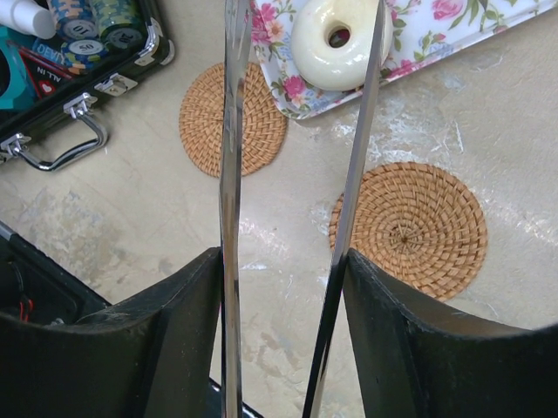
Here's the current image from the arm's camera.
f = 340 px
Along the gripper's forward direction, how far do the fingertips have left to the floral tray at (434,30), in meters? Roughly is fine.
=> roughly 0.16 m
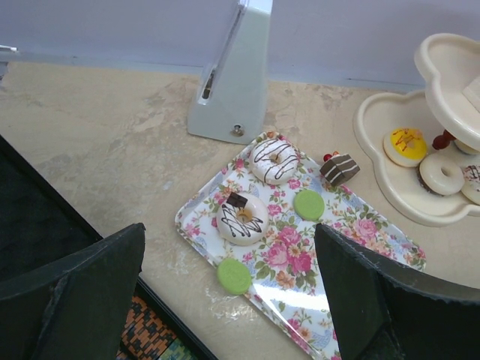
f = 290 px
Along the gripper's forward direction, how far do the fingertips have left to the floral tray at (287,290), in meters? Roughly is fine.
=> roughly 0.06 m
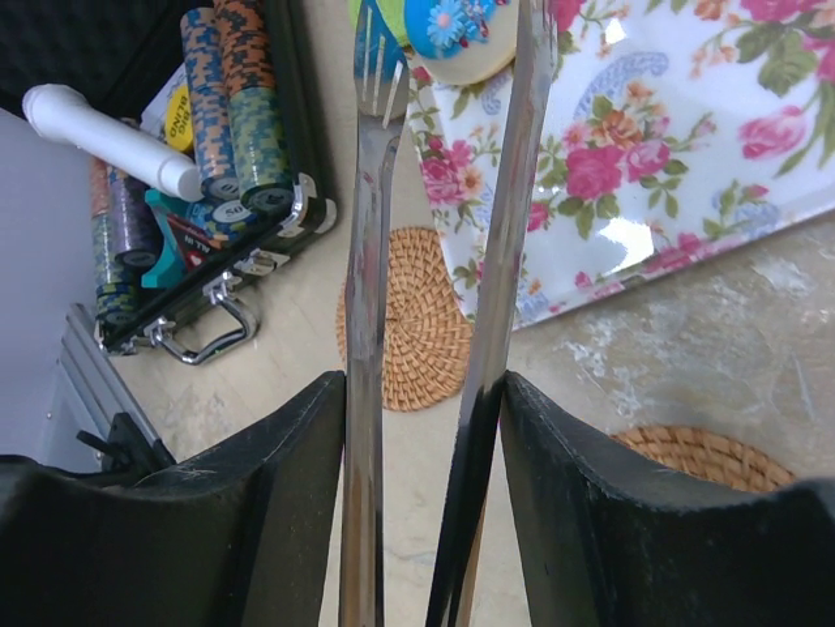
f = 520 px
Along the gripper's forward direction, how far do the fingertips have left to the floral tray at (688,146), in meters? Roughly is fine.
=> roughly 0.09 m
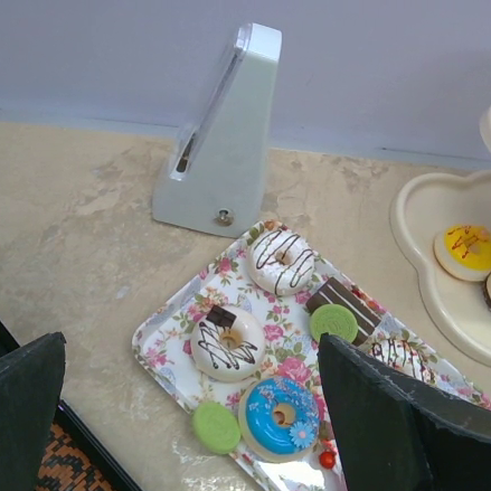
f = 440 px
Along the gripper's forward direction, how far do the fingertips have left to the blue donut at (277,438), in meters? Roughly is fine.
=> roughly 0.05 m
